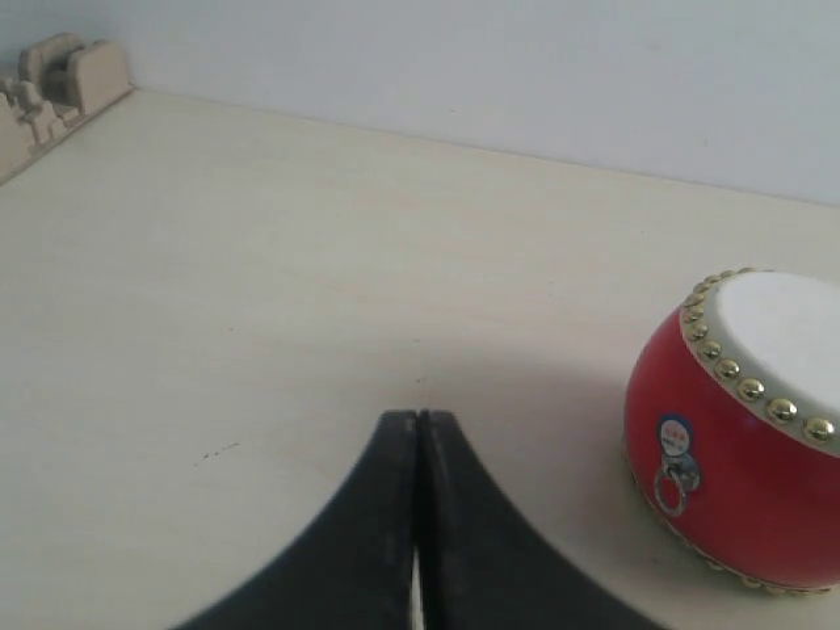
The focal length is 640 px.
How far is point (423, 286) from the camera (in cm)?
46.3
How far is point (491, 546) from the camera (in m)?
0.075
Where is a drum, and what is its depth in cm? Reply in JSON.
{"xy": [733, 400], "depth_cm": 26.1}
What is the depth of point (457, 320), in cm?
43.5
